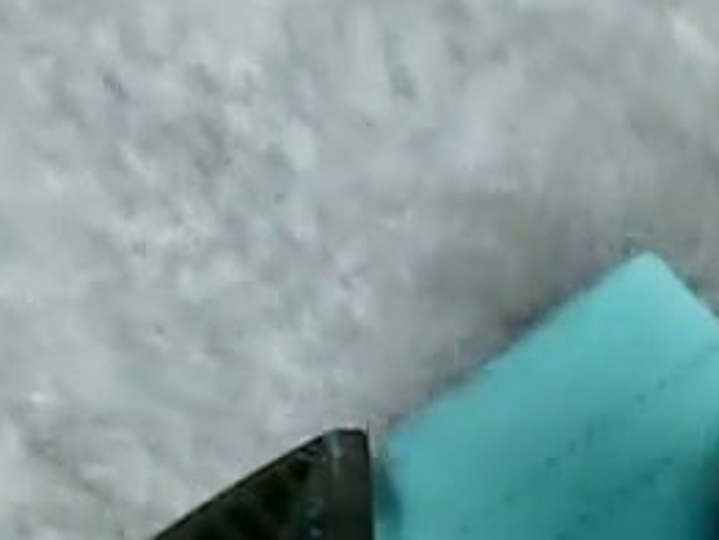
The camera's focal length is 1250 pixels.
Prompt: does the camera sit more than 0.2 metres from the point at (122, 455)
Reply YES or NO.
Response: NO.

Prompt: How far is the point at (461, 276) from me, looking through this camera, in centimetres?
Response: Approximately 13.5 centimetres.

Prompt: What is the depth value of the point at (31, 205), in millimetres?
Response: That's 131 millimetres.

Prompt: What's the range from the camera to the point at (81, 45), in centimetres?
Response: I'd say 12.5 centimetres.

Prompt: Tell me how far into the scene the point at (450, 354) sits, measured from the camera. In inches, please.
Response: 5.4 inches, roughly.

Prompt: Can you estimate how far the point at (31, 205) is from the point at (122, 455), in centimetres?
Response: About 3.0 centimetres, straight-line.

